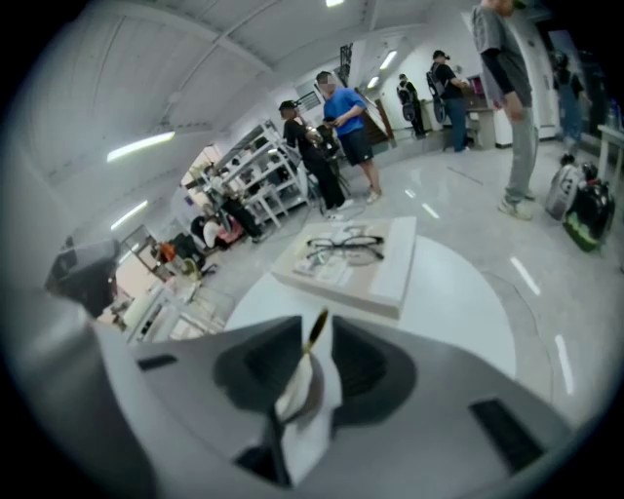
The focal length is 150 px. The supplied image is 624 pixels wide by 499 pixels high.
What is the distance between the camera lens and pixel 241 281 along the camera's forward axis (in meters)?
1.955

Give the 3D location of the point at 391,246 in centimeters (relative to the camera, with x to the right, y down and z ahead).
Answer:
(11.6, 0.1, 21.3)

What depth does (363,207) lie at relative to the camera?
182.1cm

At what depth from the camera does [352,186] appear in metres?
2.616

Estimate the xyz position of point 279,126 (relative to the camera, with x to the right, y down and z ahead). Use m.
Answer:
(-0.770, -2.454, 2.469)

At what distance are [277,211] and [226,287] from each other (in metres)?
1.888

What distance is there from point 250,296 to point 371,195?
181.9 centimetres

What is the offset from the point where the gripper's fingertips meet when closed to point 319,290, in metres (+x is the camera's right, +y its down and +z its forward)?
(0.011, 0.024, 0.134)

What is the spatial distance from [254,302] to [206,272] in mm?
3643

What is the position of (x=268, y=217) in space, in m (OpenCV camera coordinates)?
(-1.137, -0.653, 3.321)

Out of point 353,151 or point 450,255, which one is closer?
point 450,255

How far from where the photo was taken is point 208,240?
3412mm

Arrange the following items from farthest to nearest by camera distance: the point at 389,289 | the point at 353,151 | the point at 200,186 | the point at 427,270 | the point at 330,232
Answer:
the point at 200,186, the point at 353,151, the point at 330,232, the point at 427,270, the point at 389,289

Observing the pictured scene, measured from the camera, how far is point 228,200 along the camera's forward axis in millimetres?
2203

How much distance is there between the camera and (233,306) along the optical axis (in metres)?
1.592

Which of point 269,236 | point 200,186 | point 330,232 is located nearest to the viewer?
point 330,232

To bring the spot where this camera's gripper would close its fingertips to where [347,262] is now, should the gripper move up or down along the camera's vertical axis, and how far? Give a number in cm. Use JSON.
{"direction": "up", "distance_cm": 2.5}

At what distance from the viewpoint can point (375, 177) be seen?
5.371ft

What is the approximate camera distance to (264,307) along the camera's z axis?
0.995 feet

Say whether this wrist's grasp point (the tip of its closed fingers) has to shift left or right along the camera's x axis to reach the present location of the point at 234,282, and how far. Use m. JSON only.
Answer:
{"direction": "left", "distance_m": 1.258}

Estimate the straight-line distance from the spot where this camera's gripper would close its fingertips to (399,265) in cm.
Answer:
14.2

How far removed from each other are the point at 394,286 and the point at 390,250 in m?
0.062

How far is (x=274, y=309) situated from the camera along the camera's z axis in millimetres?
287

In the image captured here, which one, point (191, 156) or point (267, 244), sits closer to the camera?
point (267, 244)

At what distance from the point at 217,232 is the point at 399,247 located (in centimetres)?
401.2

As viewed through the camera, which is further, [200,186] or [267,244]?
[200,186]

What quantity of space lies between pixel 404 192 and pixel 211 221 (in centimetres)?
448.9
